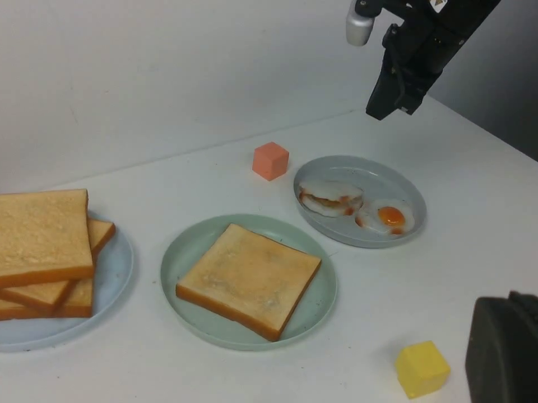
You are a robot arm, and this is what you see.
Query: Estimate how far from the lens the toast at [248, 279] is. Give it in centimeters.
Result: About 54.7 centimeters.
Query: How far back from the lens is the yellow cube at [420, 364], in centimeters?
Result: Its depth is about 47.9 centimeters.
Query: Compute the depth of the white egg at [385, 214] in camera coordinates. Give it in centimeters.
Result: That's 69.4 centimeters.
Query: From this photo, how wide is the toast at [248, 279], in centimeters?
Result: roughly 11.7 centimeters
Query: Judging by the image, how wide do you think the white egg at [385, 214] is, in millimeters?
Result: Approximately 85 millimeters.
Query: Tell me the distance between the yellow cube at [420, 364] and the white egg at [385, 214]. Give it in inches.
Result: It comes to 10.1 inches.
